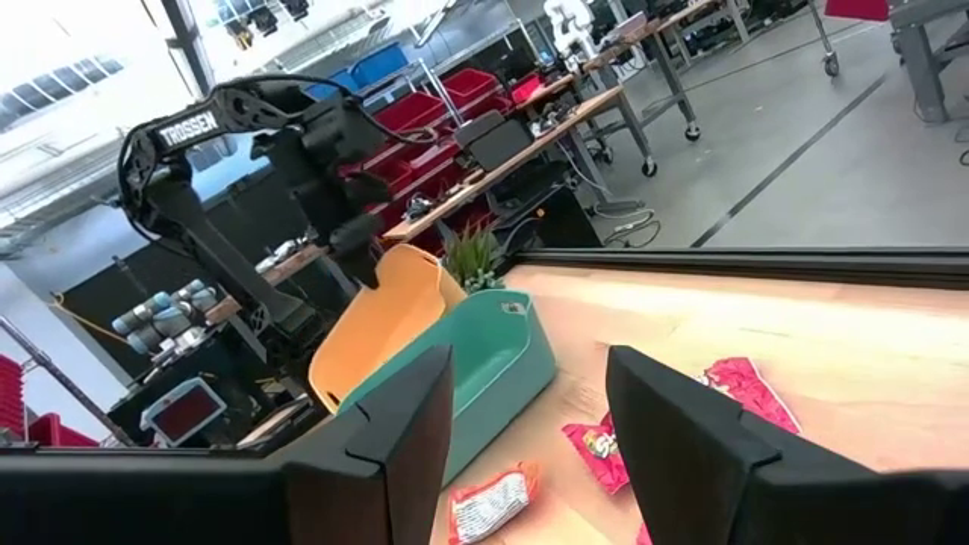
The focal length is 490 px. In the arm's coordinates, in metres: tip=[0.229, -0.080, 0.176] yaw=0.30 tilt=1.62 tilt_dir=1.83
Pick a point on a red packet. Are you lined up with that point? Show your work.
Red packet: at (732, 376)
Going straight down, the gripper lands: below the image
Error right in the image ≈ 0.069 m
Error up in the image ≈ 0.199 m
Image right, in the arm's axes = (cos(yaw), sin(yaw)) = (cos(0.30), sin(0.30)) = (0.955, 0.296)
Image up, in the arm's axes = (-sin(yaw), cos(yaw)) = (-0.296, 0.955)
Move = error right × image right + error up × image up = 0.069 × (0.955, 0.296) + 0.199 × (-0.296, 0.955) = (0.007, 0.210) m
New position = tip + move = (0.229, -0.080) + (0.007, 0.210) = (0.236, 0.130) m
Length of the move = √(0.007² + 0.210²) = 0.210 m
Lined up (within 0.02 m)? 0.210 ≥ 0.02, so no
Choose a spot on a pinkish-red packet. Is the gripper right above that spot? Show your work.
Pinkish-red packet: at (591, 438)
Going straight down, the gripper lands: below the image
Error right in the image ≈ -0.036 m
Error up in the image ≈ 0.196 m
Image right, in the arm's axes = (cos(yaw), sin(yaw)) = (cos(0.30), sin(0.30)) = (0.955, 0.296)
Image up, in the arm's axes = (-sin(yaw), cos(yaw)) = (-0.296, 0.955)
Move = error right × image right + error up × image up = -0.036 × (0.955, 0.296) + 0.196 × (-0.296, 0.955) = (-0.092, 0.177) m
New position = tip + move = (0.229, -0.080) + (-0.092, 0.177) = (0.137, 0.097) m
Length of the move = √((-0.092)² + 0.177²) = 0.199 m
Lined up (within 0.02 m)? 0.199 ≥ 0.02, so no
